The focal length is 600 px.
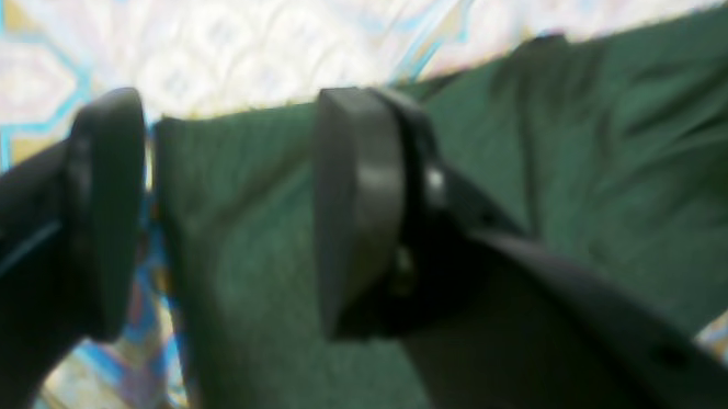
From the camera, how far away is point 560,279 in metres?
0.078

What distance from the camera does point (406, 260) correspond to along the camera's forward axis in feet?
0.312

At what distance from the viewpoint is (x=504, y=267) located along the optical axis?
8.1cm

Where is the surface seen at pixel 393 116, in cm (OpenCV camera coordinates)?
(0.4, -1.4, 9.8)

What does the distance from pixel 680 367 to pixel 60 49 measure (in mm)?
216

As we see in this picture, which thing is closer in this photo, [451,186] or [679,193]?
[451,186]

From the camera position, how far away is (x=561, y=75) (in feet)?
0.915

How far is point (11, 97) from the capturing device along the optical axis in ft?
0.656

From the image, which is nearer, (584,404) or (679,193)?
(584,404)

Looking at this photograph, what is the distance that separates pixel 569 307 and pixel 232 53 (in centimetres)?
20.0

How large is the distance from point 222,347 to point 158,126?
3.57 inches

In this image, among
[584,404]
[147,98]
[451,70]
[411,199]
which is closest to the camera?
[584,404]

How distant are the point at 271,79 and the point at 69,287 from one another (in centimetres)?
17.7

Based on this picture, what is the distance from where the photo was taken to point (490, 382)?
0.280ft

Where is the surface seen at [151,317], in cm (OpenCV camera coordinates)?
(-8.4, 4.5, 22.9)

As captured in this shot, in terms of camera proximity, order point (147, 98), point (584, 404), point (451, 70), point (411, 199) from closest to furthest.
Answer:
point (584, 404) < point (411, 199) < point (147, 98) < point (451, 70)

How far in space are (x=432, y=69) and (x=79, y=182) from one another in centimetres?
22.8

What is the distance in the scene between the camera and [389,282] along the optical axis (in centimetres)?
9.7

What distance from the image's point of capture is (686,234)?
1.037 feet

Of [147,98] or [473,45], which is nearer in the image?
[147,98]

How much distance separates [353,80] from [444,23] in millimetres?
57

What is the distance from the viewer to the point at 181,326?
0.765 feet

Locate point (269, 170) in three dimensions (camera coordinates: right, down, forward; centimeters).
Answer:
(-3.9, -1.4, 23.7)
